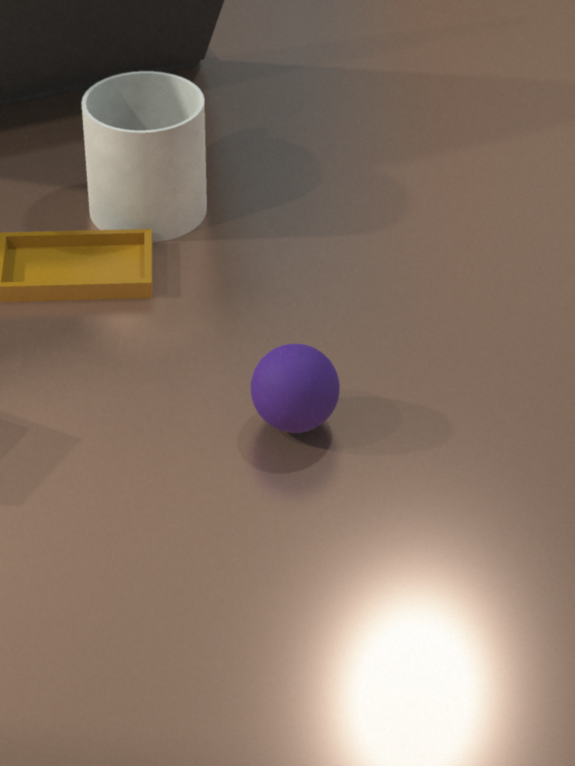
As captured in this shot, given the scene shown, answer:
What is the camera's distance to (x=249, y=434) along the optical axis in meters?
1.117

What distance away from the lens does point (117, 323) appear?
1.208 m

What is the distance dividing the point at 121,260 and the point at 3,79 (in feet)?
0.772

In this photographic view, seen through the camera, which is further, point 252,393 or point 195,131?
point 195,131

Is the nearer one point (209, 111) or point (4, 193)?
point (4, 193)

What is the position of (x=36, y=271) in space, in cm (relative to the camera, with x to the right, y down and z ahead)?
(-18.0, -8.0, 125.0)

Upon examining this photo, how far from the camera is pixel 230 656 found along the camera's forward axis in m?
0.970

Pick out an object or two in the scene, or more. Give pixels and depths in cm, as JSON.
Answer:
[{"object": "mug", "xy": [145, 161], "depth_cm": 124.2}]

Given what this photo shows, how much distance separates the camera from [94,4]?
1.343 meters

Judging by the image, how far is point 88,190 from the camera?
1.296 m

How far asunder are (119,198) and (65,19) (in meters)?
0.176

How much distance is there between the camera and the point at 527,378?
3.822 feet

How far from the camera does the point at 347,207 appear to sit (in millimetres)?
1325

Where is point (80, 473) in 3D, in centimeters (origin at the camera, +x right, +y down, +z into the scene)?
(-12.9, 5.6, 108.7)

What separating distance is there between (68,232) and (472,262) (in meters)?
0.295

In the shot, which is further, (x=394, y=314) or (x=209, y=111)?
(x=209, y=111)

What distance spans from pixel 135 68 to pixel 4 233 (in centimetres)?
25.9

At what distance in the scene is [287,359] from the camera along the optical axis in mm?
1088
